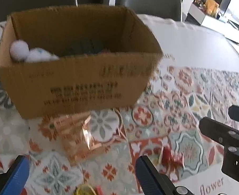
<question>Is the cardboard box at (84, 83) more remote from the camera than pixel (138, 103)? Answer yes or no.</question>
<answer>no</answer>
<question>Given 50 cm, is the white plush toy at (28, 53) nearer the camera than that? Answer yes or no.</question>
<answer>yes</answer>
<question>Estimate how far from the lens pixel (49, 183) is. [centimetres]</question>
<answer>22.3 cm</answer>
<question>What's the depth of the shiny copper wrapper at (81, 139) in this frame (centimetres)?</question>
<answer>25.1 cm</answer>
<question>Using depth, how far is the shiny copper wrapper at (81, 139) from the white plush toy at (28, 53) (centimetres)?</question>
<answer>17.1 cm</answer>
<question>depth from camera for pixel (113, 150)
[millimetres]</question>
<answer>283 mm</answer>
